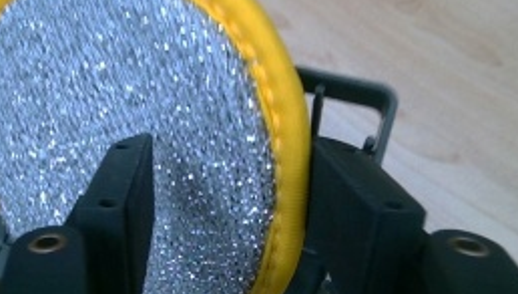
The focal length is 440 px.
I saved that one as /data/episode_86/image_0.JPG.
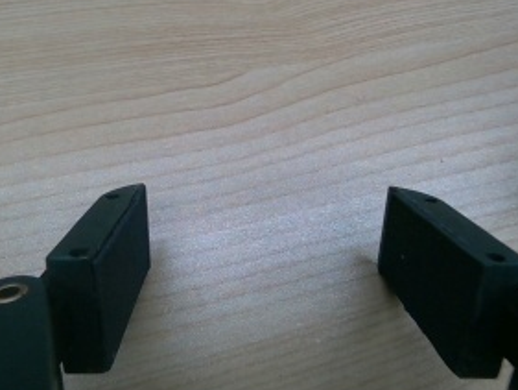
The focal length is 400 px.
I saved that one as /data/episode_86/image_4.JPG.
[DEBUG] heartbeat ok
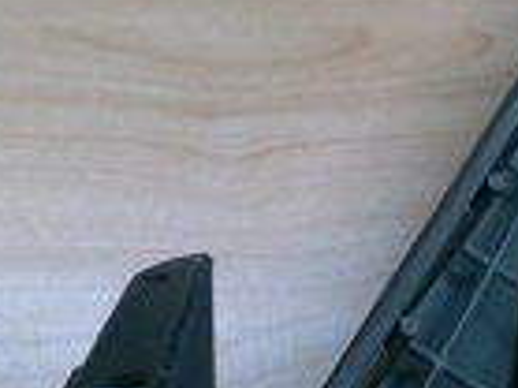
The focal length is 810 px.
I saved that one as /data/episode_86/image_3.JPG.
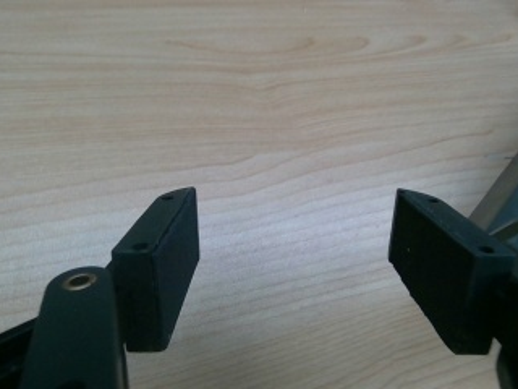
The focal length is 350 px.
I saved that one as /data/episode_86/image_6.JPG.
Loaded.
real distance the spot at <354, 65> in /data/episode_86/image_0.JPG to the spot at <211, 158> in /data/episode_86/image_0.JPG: 165 mm
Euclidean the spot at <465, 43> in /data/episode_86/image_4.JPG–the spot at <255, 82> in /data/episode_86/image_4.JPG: 85 mm
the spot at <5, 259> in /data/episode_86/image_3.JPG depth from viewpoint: 206 mm
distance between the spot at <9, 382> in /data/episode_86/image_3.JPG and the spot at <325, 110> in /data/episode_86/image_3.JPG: 120 mm
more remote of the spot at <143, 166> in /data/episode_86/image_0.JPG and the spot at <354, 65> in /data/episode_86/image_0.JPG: the spot at <354, 65> in /data/episode_86/image_0.JPG
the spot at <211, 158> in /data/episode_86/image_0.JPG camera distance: 106 mm
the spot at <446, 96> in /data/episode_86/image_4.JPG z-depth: 145 mm
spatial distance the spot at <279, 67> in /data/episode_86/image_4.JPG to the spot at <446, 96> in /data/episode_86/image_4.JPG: 60 mm
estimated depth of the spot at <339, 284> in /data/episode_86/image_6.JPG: 153 mm
